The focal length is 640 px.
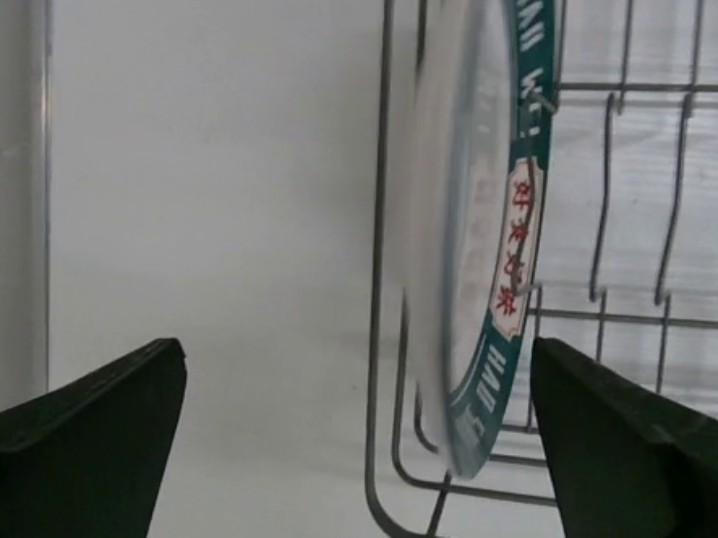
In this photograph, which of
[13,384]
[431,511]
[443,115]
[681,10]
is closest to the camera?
[443,115]

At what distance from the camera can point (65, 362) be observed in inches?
15.67

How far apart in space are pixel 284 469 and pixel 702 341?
0.238 meters

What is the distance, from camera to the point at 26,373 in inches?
16.00

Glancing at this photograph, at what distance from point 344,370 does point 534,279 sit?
0.116m

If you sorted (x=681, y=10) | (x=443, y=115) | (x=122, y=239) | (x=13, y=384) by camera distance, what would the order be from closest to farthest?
(x=443, y=115), (x=681, y=10), (x=122, y=239), (x=13, y=384)

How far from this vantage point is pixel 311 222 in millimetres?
355

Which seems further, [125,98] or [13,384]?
[13,384]

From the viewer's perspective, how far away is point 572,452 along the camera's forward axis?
115 millimetres

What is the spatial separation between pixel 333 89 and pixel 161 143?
10.6 cm

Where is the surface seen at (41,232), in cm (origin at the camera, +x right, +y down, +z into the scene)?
(-19.6, -2.2, 39.5)

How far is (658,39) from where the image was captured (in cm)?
30.7

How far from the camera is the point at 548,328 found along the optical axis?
12.94 inches

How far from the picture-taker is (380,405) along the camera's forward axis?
1.162ft

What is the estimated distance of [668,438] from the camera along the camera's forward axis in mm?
83

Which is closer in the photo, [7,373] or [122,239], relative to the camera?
[122,239]

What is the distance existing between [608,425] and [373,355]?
259mm

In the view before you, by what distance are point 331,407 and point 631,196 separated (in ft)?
0.645

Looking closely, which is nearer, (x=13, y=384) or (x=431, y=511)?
(x=431, y=511)

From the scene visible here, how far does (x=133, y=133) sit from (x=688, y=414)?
0.350m

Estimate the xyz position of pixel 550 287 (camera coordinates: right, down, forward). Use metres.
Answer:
(0.100, 0.010, 0.328)

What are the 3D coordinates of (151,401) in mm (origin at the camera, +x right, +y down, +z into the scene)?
(-42, 27, 130)

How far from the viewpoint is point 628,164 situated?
0.314 m
